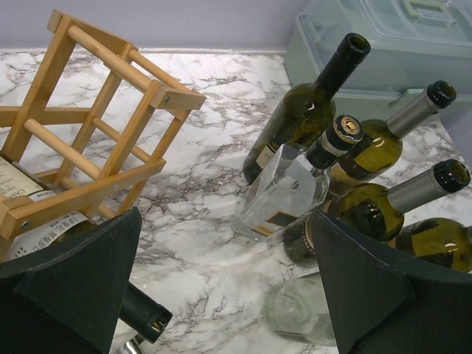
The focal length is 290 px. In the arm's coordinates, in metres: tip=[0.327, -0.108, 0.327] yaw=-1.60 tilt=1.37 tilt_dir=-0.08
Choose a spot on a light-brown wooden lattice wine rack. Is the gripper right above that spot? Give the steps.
Light-brown wooden lattice wine rack: pixel (22, 215)
Going straight down, the gripper lands at: (174, 292)
Gap right in the image ≈ -0.121 m
Gap up in the image ≈ 0.015 m
Image right, in the arm's axes = (cos(yaw), sin(yaw)) = (cos(-1.60), sin(-1.60)) = (-0.029, -1.000)
Image up, in the arm's axes = (-sin(yaw), cos(yaw)) = (1.000, -0.029)
Move = gap right × image right + gap up × image up = -0.121 × (-0.029, -1.000) + 0.015 × (1.000, -0.029) = (0.019, 0.121) m
Goal = tip + move = (0.327, -0.108) + (0.019, 0.121) = (0.346, 0.013) m
Length of the move = √(0.019² + 0.121²) = 0.122 m
Lined up (within 0.02 m)? 0.122 ≥ 0.02, so no
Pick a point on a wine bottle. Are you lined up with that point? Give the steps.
Wine bottle: pixel (304, 113)
Going straight down, the gripper lands at: (174, 292)
Gap right in the image ≈ 0.120 m
Gap up in the image ≈ 0.186 m
Image right, in the arm's axes = (cos(yaw), sin(yaw)) = (cos(-1.60), sin(-1.60)) = (-0.029, -1.000)
Image up, in the arm's axes = (-sin(yaw), cos(yaw)) = (1.000, -0.029)
Move = gap right × image right + gap up × image up = 0.120 × (-0.029, -1.000) + 0.186 × (1.000, -0.029) = (0.183, -0.125) m
Goal = tip + move = (0.327, -0.108) + (0.183, -0.125) = (0.510, -0.233) m
Length of the move = √(0.183² + (-0.125)²) = 0.222 m
Lined up (within 0.02 m)? 0.222 ≥ 0.02, so no
